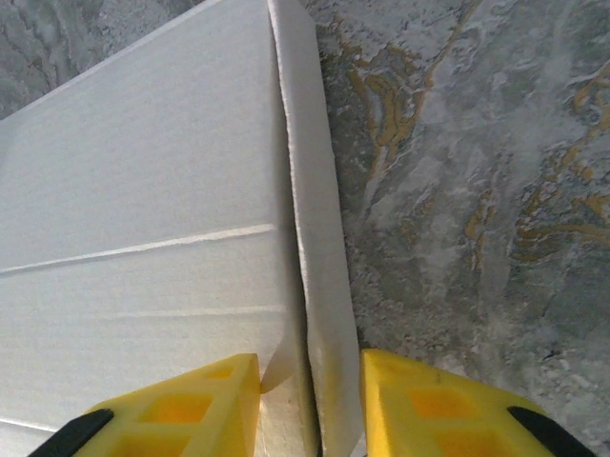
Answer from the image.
Q: How far from the camera would you say point (46, 341) is, in cm? Roughly is fine. Say it as you would aloud.
A: seventeen centimetres
Q: At what distance from the camera does point (495, 67) appear, in cm? Roughly is fine. Say it as you would aloud.
A: ten centimetres
Q: Quick check: how far is point (46, 341) from point (495, 67), in cm? Roughly is fine. Say it as you would aloud.
A: twenty-one centimetres
Q: Which of point (373, 70) or point (569, 160) is the shorter distance from the camera?
A: point (569, 160)
Q: Which is at a greater distance from the camera, point (521, 139) or point (358, 348)?
A: point (358, 348)
